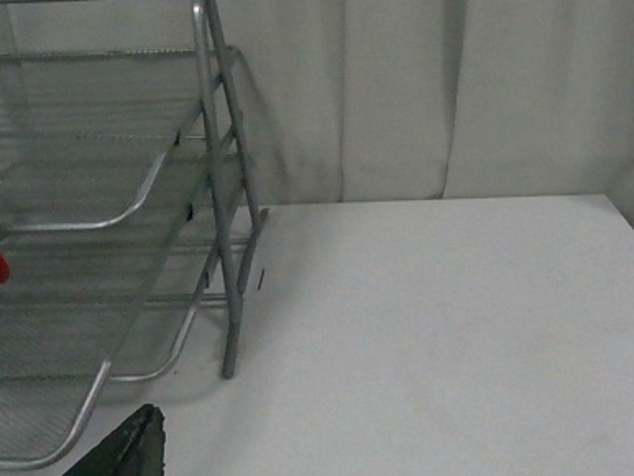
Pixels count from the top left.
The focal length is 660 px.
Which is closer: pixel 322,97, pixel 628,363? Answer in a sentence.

Between pixel 322,97 and pixel 628,363, the one more in the foreground is pixel 628,363.

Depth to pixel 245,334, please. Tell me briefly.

Pixel 245,334 is at a depth of 55.4 cm.

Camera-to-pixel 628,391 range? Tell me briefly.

Pixel 628,391 has a depth from the camera of 46.5 cm.

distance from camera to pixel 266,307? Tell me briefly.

The camera depth at pixel 266,307 is 58.6 cm.

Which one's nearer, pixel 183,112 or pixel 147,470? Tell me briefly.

Depth-wise, of pixel 183,112 and pixel 147,470, the nearer is pixel 147,470.

